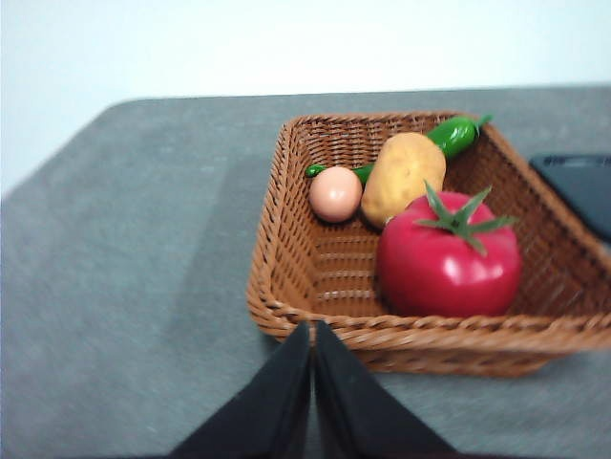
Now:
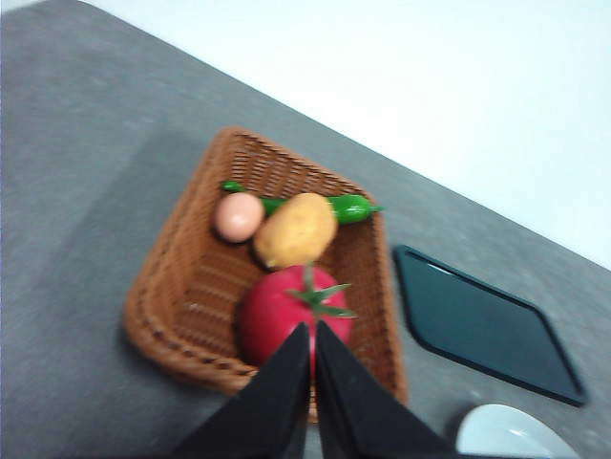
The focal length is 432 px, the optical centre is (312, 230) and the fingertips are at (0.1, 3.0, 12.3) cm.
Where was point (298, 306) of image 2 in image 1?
[437, 235]
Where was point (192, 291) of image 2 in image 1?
[320, 281]
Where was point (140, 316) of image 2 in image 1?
[266, 304]
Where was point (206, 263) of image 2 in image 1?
[324, 251]
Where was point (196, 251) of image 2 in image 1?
[307, 242]
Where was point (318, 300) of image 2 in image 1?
[459, 222]
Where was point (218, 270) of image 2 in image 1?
[338, 253]
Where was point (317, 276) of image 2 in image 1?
[446, 198]
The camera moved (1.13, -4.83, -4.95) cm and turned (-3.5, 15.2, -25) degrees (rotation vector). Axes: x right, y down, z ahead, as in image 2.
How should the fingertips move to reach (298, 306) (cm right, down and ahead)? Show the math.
Same point in image 1: (437, 235)
Lens distortion: small
Without the rotation = (437, 235) rotated by (3.5, -15.2, 25) degrees = (315, 236)
Parallax in y = 236 - 306 = -70 px
Pixels from centre = 236 - 230 = 6 px
Depth = (focal length * move down - pixels from centre * move ahead) / parallax = (432 * (-4.83) - 6 * (-4.95)) / (-70) = (-2086.56 - (-29.7)) / (-70) = -2056.86 / (-70) = 29.4 cm
Right of the camera = (x - centre x) * depth / focal length = (298 - 312) * 29.4 / 432 = -1.0 cm
Down from the camera = (y - centre y) * depth / focal length = (306 - 230) * 29.4 / 432 = 5.2 cm
From the fingertips = (right, down, depth) - fingertips = (-1.0, 5.2, 29.4) - (0.1, 3.0, 12.3) = (-1.1, 2.2, 17.1) cm
Between the fingers? no
